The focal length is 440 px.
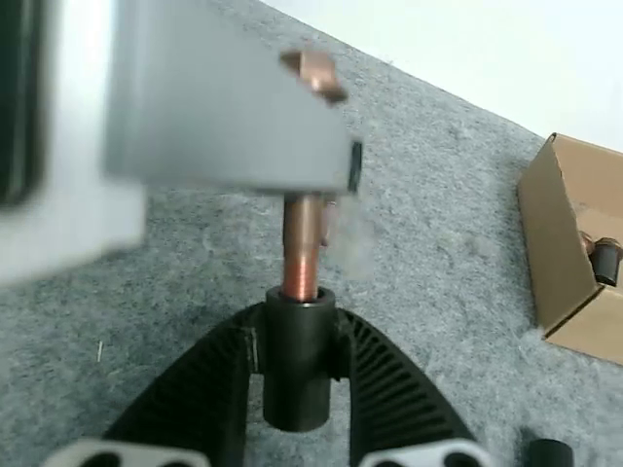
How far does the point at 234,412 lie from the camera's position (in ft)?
0.29

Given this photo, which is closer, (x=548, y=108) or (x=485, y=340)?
(x=485, y=340)

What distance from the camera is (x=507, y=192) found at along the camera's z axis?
0.35 metres

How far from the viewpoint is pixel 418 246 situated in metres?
0.28

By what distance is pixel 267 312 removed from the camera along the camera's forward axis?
0.12 m

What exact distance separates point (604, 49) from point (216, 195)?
349 millimetres

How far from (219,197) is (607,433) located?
0.24m

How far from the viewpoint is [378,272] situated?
0.837ft

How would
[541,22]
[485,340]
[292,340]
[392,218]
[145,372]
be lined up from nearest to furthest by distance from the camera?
1. [292,340]
2. [145,372]
3. [485,340]
4. [392,218]
5. [541,22]

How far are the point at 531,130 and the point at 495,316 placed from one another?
258 millimetres

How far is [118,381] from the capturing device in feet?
0.59

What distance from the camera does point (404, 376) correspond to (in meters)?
0.10

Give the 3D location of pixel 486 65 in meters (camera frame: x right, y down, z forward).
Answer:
(0.157, -0.163, 0.426)

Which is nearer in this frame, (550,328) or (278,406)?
(278,406)

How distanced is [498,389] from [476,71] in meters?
0.33

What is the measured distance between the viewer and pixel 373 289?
9.64 inches

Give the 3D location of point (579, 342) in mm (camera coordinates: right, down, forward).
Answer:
(142, 60, 244)

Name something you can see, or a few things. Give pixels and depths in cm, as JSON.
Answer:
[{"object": "sleeve", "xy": [297, 363], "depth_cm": 11.2}]
